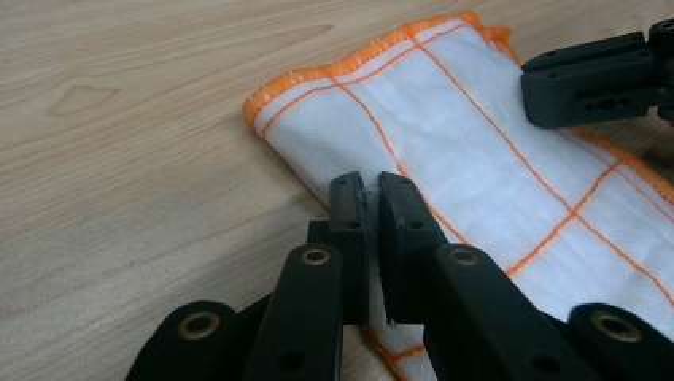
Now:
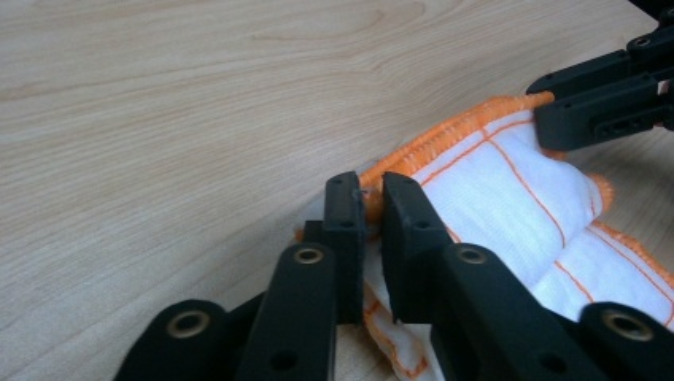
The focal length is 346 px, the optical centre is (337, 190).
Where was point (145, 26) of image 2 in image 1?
[208, 131]
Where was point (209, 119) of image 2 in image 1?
hidden
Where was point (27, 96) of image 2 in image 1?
[42, 298]
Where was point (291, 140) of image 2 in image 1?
hidden
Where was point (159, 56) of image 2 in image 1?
[233, 189]
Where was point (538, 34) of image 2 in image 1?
out of view
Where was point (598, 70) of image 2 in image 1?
moved
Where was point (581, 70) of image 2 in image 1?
moved
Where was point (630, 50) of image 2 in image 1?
moved
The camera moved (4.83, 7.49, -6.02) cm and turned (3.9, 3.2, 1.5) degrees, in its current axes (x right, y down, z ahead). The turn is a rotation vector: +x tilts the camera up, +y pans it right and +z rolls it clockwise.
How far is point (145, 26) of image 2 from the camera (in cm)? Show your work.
Match in image 1: (208, 131)
Lens distortion: small
With the camera's turn undone = (208, 131) rotated by (-3.9, -3.2, -1.5) degrees = (186, 158)
Parallax in y = 158 - 26 = 132 px
Pixels from centre = 158 - 190 = -32 px
Depth = (focal length * move down - pixels from centre * move ahead) / parallax = (346 * 7.49 - (-32) * (-6.02)) / 132 = (2591.54 - 192.64) / 132 = 2398.9 / 132 = 18.2 cm
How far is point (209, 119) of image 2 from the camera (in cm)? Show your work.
Match in image 1: hidden, so can't triangulate
Depth: about 15.7 cm
